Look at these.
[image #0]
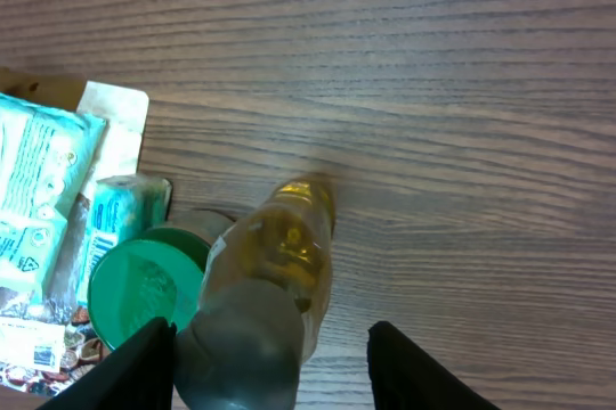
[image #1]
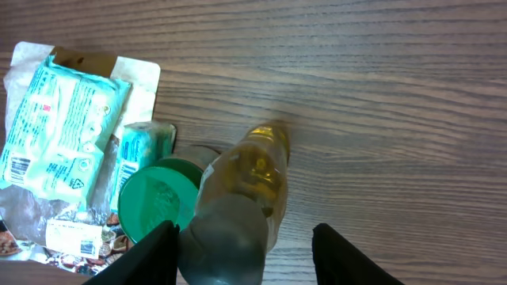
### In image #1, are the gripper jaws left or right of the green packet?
right

